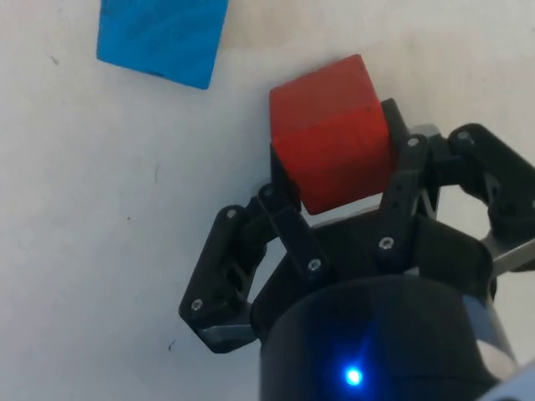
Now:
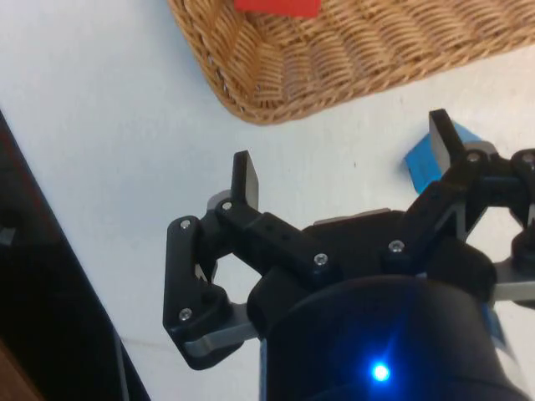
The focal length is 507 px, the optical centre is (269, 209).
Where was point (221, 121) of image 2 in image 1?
out of view
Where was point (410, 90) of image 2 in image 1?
out of view
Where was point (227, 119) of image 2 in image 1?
out of view
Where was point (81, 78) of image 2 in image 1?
out of view
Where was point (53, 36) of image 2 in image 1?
out of view
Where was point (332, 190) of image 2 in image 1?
[55, 114]
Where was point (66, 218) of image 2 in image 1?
out of view
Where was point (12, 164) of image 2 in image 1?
out of view
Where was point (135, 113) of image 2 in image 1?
out of view
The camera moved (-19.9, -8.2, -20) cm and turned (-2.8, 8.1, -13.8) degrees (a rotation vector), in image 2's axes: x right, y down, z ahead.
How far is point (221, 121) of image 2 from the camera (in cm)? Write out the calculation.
Match in image 1: out of view, so can't triangulate
Depth ≈ 42.2 cm
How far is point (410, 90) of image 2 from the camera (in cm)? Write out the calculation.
Match in image 1: out of view, so can't triangulate
Depth ≈ 39.7 cm
